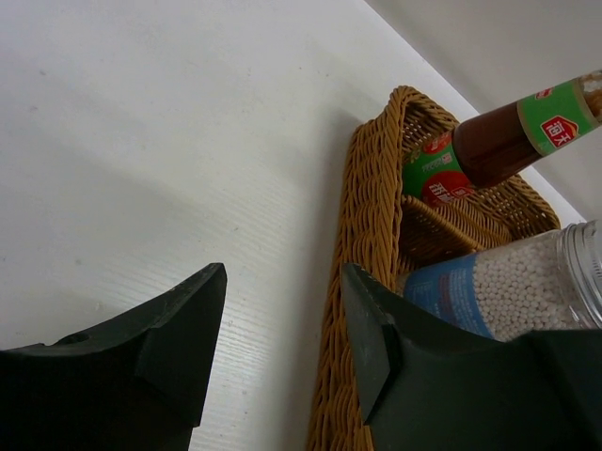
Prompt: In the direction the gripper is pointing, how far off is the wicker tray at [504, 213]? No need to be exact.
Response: 21 cm

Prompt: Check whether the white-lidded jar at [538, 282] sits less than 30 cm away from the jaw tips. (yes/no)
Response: yes

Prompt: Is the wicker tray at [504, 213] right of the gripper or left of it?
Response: right

